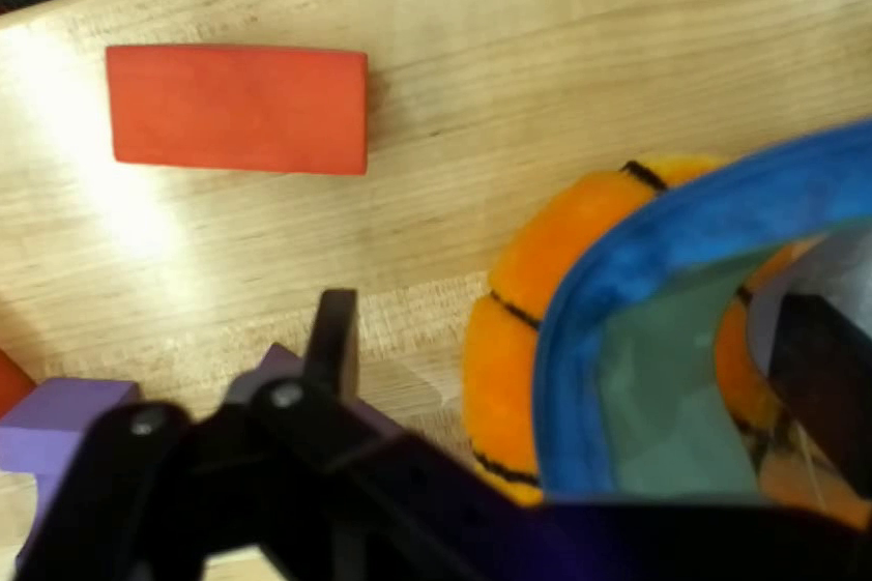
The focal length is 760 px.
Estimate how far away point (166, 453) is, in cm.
9.9
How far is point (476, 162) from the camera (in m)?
0.266
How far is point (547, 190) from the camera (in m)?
0.267
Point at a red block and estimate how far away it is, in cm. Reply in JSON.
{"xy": [216, 106], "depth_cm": 23.1}
